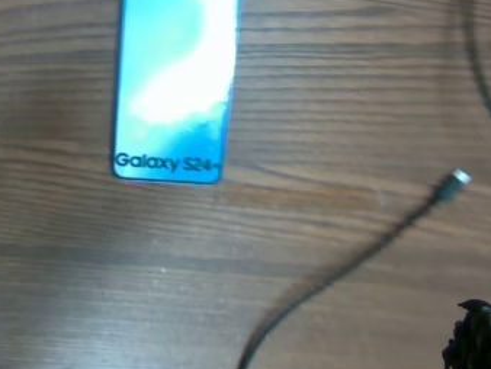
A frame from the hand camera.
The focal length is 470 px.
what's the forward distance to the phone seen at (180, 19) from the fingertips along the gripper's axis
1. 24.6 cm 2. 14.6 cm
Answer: 1
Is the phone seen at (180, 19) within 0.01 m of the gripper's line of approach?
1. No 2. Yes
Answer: 1
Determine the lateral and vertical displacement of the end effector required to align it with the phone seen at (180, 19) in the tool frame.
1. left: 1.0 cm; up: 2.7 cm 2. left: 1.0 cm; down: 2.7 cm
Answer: 1
